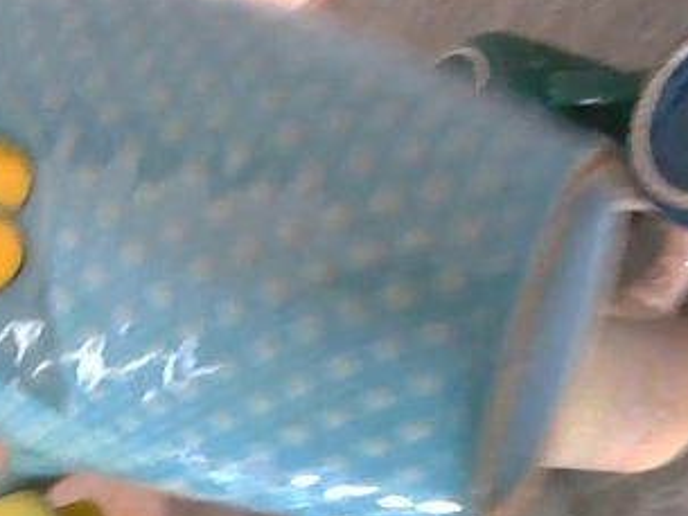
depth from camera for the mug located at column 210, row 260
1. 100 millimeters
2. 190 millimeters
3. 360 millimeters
1.
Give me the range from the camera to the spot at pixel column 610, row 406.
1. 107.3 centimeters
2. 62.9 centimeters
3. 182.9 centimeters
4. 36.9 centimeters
4.
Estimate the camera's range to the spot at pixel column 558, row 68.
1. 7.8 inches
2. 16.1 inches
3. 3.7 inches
2.
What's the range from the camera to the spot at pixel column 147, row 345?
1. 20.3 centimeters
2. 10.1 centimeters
2.
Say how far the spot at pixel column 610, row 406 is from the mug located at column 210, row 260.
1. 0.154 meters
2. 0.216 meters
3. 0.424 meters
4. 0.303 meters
4.
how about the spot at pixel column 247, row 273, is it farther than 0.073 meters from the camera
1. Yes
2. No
1.
